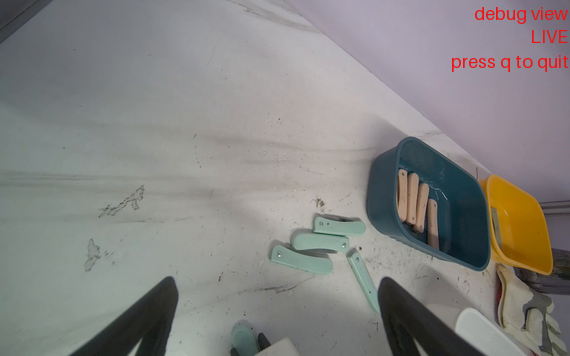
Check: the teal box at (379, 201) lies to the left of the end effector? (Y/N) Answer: N
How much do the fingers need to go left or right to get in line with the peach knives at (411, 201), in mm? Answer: 249 mm to the right
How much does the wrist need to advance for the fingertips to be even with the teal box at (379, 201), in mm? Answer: 203 mm
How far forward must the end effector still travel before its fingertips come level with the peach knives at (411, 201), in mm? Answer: 256 mm
